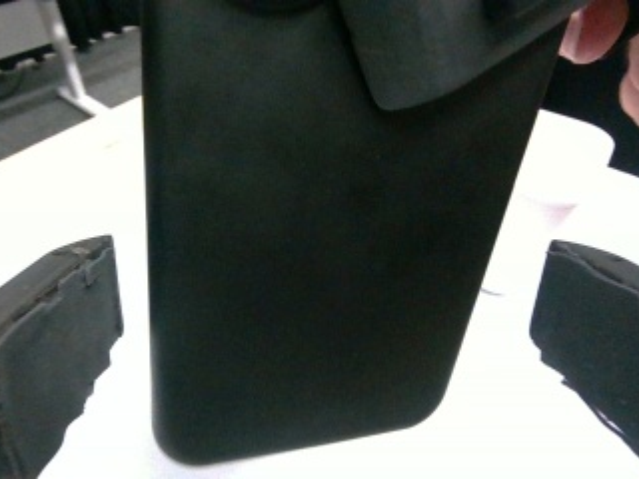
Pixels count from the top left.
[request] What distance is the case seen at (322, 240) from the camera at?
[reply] 71mm
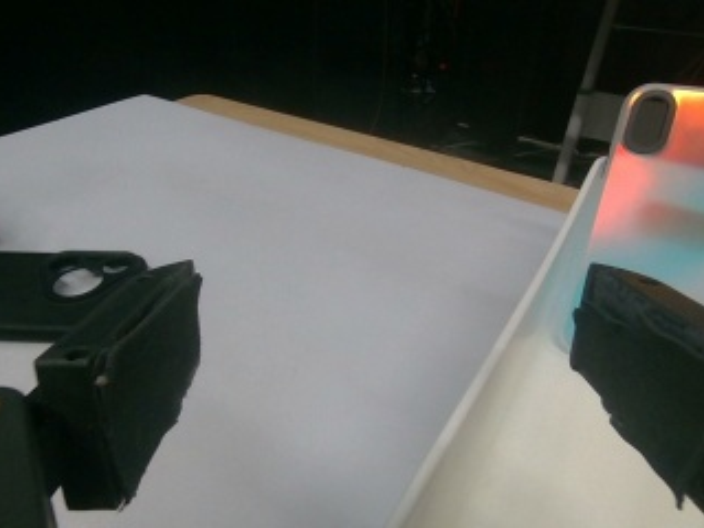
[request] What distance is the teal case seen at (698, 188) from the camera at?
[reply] 242mm
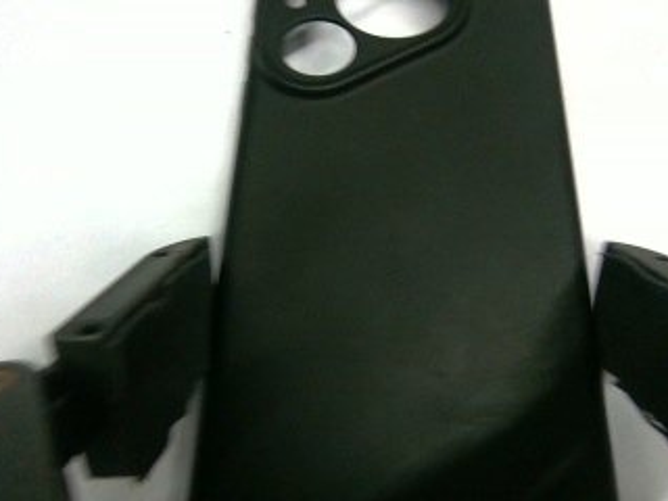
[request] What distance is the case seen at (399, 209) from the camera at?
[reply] 95mm
